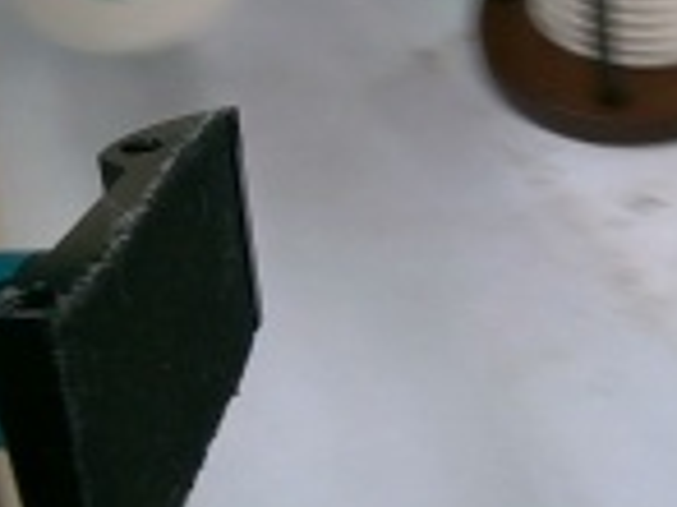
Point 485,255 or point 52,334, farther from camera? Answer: point 485,255
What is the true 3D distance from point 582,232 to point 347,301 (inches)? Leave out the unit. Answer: 2.6
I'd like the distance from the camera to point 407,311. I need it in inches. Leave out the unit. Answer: 10.3
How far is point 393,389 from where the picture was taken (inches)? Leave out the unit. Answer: 9.7
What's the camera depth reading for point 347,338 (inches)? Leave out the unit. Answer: 10.2
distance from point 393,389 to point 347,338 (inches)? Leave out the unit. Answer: 0.8
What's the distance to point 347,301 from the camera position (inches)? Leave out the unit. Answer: 10.5
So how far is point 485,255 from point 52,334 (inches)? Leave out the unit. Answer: 7.9
